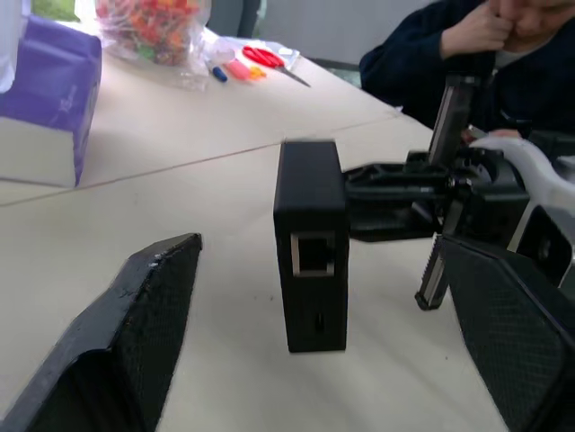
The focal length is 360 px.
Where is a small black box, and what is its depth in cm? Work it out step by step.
Location: (310, 209)
Edge pixels: (277, 248), (349, 244)
Size in pixels = √((349 - 277)² + (248 - 244)²) = 72 px
Actual size ≈ 2.1 cm
Distance from the camera = focal length × actual size / size in pixels = 360 × 2.1 / 72 = 10.5 cm
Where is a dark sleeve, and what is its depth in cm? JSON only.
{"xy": [393, 71], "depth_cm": 71.8}
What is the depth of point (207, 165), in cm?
34.3
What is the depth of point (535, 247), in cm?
13.3
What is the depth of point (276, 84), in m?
0.590
